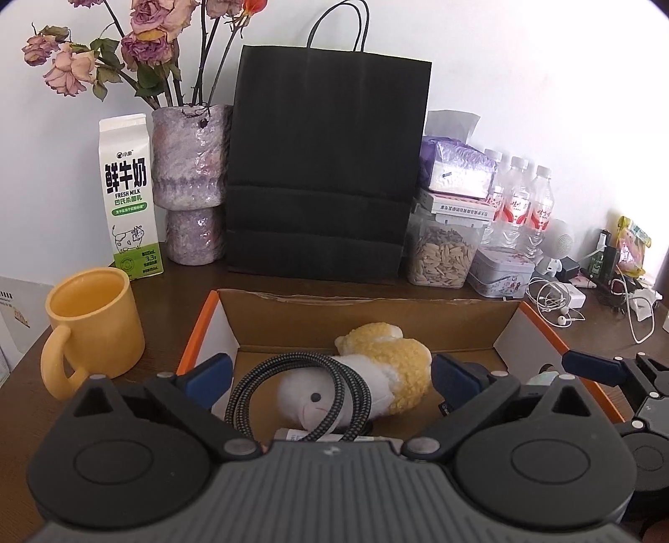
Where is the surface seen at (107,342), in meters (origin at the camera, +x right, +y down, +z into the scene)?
(-0.201, 0.056, 0.222)

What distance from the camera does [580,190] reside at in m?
0.51

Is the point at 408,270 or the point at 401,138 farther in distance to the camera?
the point at 408,270

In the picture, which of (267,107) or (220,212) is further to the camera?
(220,212)

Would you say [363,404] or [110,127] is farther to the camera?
[110,127]

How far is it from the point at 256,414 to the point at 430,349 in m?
0.20

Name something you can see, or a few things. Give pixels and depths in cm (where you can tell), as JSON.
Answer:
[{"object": "yellow-and-white plush", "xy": [384, 368], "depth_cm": 21.0}, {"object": "black-and-grey braided cable", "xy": [335, 401]}, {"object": "brown box", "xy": [368, 312], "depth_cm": 29.4}]

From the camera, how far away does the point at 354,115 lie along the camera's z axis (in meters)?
0.36

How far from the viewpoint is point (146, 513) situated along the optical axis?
3.4 cm

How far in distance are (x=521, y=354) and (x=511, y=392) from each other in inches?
10.53

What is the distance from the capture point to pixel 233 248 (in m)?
0.44

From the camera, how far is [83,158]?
44.4 cm

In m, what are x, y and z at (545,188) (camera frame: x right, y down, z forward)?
(0.407, -0.174, 0.478)

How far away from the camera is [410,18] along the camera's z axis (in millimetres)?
369

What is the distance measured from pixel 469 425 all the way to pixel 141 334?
31.0cm

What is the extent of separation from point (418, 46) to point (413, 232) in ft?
1.05

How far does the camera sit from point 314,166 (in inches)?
15.46

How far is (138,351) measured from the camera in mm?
264
